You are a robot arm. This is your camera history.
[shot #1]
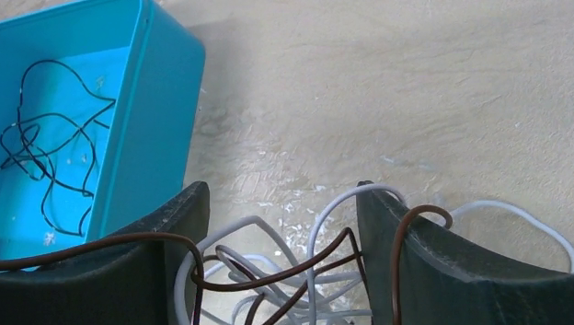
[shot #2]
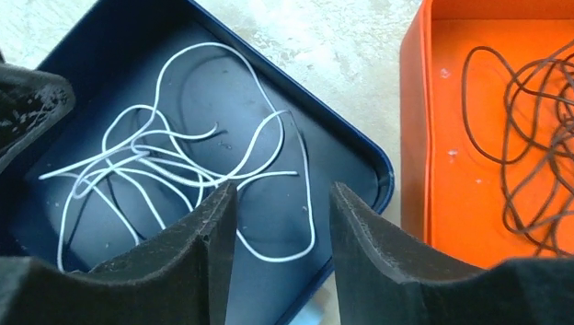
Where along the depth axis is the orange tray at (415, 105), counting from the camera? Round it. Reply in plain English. 21 cm.
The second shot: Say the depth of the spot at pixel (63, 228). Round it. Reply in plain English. Close to 25 cm.
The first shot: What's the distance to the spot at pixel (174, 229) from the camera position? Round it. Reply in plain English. 10 cm or so.
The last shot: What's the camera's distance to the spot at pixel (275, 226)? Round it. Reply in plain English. 24 cm.
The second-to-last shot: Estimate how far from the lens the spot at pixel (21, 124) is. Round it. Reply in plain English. It's 34 cm away.
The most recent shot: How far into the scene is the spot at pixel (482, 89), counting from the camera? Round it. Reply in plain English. I'd estimate 24 cm.
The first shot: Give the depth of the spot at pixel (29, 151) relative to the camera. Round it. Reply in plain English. About 32 cm.
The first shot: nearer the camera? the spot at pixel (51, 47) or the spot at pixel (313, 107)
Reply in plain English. The spot at pixel (313, 107) sits closer.
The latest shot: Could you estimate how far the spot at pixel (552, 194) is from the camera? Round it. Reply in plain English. 23 cm or so.
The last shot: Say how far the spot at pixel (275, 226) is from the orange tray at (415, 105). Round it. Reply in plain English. My estimate is 11 cm.
